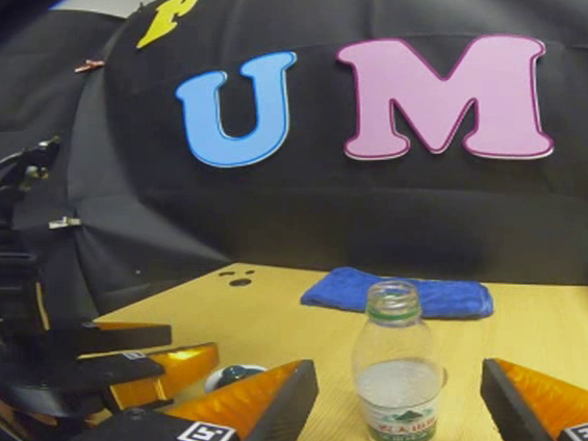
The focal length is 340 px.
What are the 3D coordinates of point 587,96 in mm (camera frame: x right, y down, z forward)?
(489, -291, 411)

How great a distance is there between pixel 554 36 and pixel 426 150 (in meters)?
0.376

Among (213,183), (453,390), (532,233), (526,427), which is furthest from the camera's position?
(213,183)

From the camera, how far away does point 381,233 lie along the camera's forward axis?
26.27 inches

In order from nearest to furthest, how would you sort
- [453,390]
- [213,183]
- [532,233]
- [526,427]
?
[526,427] → [453,390] → [532,233] → [213,183]

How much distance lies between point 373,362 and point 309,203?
538 millimetres

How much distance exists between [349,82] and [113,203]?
0.703 meters

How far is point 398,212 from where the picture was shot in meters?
0.638

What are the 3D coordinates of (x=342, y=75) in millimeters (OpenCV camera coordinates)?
(75, -327, 619)

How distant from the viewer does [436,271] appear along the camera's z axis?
0.636 m

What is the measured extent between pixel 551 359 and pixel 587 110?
0.498m

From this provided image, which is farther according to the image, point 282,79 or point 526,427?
point 282,79

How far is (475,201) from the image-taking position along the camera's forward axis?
0.561 metres

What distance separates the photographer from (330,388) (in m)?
0.373

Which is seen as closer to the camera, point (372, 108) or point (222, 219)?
point (372, 108)

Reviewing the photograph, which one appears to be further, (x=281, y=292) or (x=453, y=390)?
(x=281, y=292)

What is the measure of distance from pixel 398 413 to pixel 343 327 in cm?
33.0

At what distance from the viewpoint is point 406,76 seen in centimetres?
56.1

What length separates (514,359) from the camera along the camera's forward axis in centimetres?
34.8

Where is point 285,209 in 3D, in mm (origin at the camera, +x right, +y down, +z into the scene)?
(-18, -28, 754)

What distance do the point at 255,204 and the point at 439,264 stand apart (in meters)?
0.431

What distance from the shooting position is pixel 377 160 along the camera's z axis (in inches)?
24.72

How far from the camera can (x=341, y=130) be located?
25.41 inches
